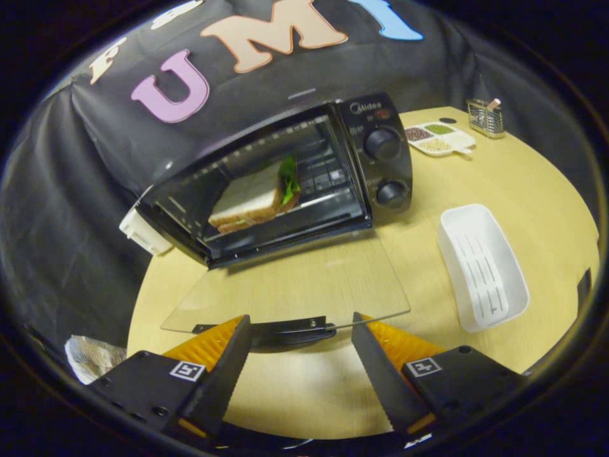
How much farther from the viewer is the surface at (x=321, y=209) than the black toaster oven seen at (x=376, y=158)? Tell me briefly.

Roughly 4.0 in farther from the camera.

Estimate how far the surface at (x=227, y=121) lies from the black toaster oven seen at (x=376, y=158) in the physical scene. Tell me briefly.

About 23.6 in apart.

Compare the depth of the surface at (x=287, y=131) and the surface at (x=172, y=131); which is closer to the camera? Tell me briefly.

The surface at (x=287, y=131).

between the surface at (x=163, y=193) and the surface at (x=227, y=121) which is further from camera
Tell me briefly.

It's the surface at (x=227, y=121).

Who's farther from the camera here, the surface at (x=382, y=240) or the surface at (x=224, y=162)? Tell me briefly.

It's the surface at (x=382, y=240).

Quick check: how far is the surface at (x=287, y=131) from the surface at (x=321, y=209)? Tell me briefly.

Best guess: 5.8 in.

